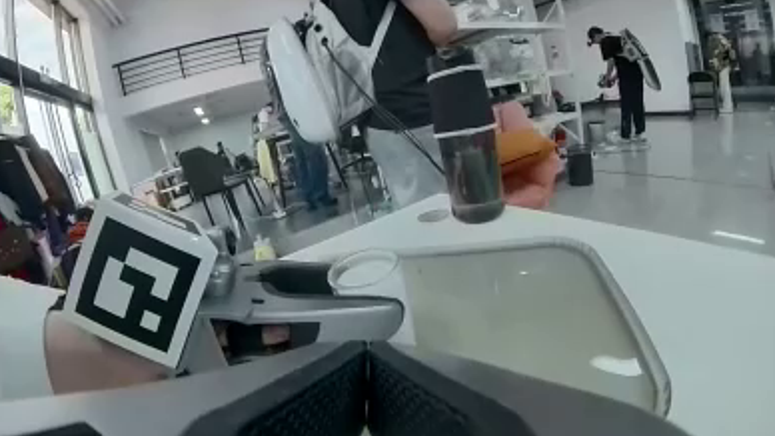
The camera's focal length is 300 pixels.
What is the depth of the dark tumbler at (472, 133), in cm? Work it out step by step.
Physical size ≈ 8.4 cm
Endpoints: (436, 139), (496, 130)
Apparent size = √((496 - 436)² + (139 - 130)²) = 61 px
Distance = focal length · physical size / apparent size = 300 · 8.4 / 61 = 41.3 cm
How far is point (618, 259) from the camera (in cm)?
25.7
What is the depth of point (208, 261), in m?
0.132
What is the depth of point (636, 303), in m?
0.198
